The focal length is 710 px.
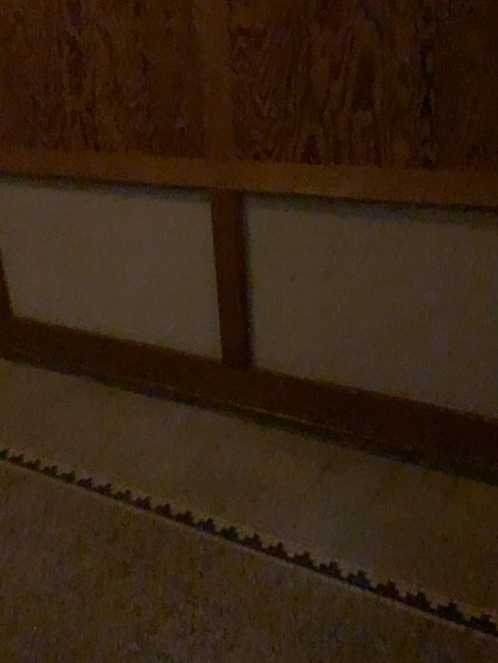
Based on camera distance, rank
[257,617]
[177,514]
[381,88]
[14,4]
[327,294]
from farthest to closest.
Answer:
[14,4] → [327,294] → [177,514] → [381,88] → [257,617]

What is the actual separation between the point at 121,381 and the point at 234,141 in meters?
1.18

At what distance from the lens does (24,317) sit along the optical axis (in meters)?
3.23

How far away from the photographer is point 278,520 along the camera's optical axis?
2143 millimetres

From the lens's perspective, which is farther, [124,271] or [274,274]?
[124,271]

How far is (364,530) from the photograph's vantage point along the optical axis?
2.08 metres

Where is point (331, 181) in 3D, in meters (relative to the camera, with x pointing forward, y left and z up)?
(2.19, -0.25, 0.47)

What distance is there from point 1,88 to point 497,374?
6.96 feet

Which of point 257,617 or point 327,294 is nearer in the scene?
point 257,617

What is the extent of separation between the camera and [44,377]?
3074mm

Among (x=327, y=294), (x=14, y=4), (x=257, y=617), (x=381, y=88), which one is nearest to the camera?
(x=257, y=617)

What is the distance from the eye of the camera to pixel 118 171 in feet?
8.60

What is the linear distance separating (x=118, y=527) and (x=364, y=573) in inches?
29.3

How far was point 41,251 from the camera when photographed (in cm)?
303

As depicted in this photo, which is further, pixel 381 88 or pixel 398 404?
pixel 398 404

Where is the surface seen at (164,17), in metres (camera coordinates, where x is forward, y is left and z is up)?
(2.26, 0.27, 1.01)

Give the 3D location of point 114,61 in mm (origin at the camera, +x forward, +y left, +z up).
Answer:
(2418, 462, 929)

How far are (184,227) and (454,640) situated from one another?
1594mm

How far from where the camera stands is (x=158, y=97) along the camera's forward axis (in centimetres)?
239

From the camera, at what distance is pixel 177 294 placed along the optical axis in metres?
2.72

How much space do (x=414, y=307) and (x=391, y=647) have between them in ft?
3.27

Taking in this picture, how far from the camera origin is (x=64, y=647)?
5.77ft

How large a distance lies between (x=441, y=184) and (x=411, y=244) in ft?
0.72
